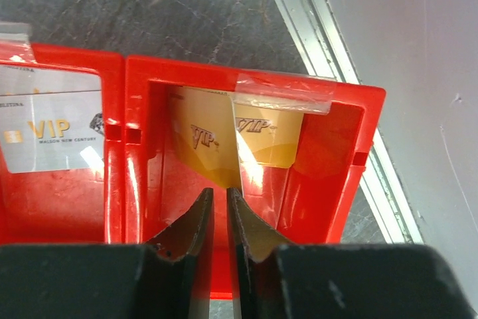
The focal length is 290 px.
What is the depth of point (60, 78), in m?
0.185
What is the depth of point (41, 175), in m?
0.210
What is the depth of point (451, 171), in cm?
20.7
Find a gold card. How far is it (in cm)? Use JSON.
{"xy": [202, 111], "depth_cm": 14.7}
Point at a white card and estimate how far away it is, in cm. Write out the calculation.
Location: (47, 124)
Endpoints: (43, 94), (47, 170)
Size in the image = √((47 − 43)² + (170 − 94)²) = 76 px
True size ≈ 5.4 cm
Depth = focal length × true size ÷ size in the image = 290 × 5.4 ÷ 76 = 20.6 cm
